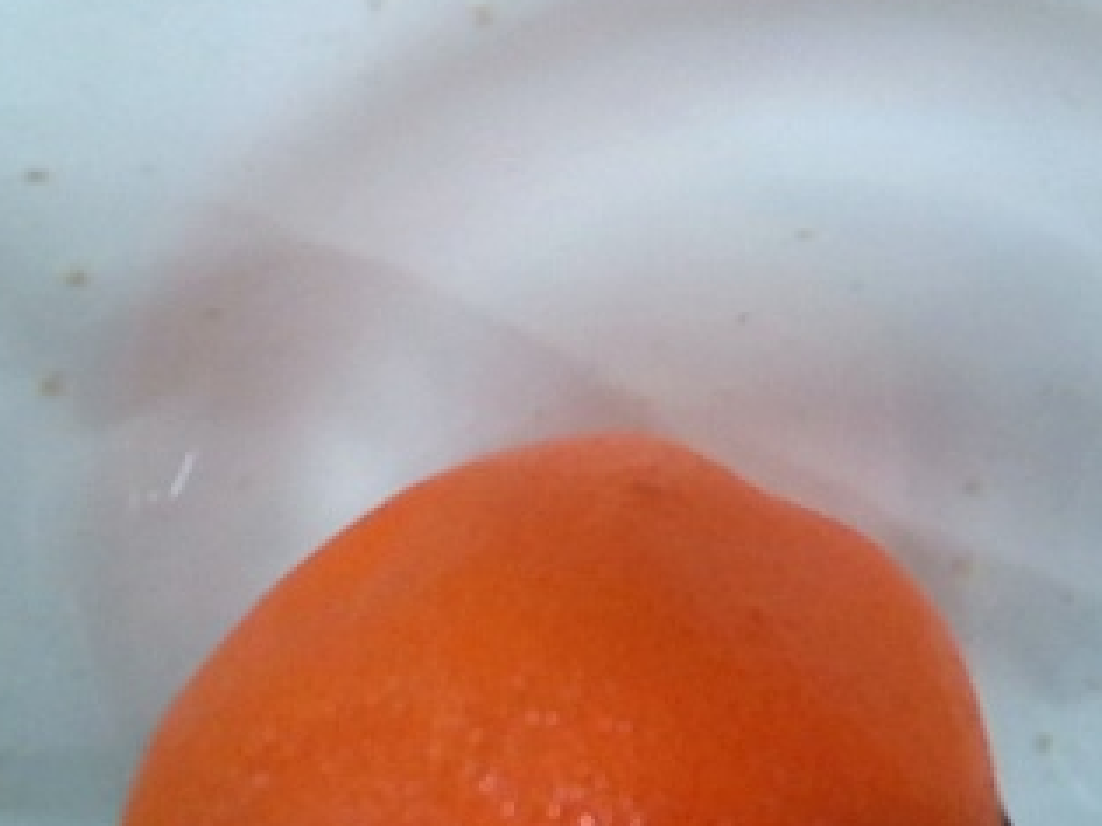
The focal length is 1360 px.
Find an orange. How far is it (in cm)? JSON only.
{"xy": [568, 792], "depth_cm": 9.3}
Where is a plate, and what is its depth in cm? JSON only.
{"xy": [970, 40], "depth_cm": 14.3}
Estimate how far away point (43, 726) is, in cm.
15.9
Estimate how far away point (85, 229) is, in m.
0.146
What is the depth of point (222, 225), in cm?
15.0
